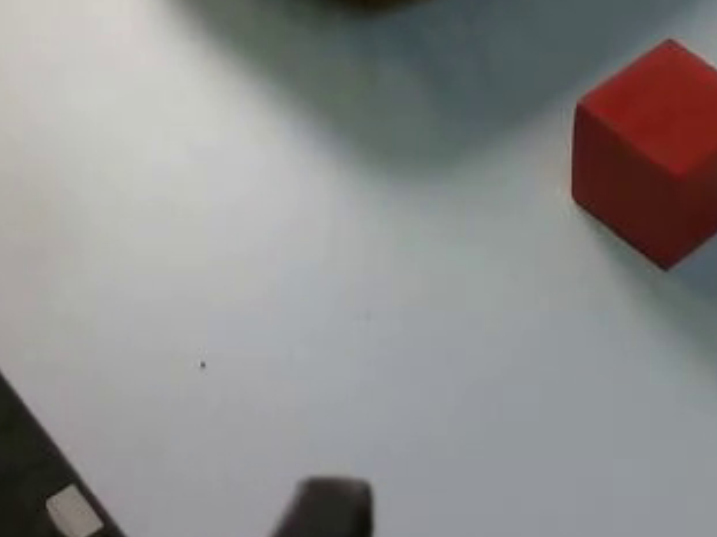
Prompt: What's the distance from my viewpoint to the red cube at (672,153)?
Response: roughly 18.0 inches

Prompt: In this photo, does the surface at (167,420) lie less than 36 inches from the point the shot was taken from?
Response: yes

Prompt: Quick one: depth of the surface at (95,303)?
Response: roughly 19.8 inches

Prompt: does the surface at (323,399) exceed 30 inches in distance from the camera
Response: no

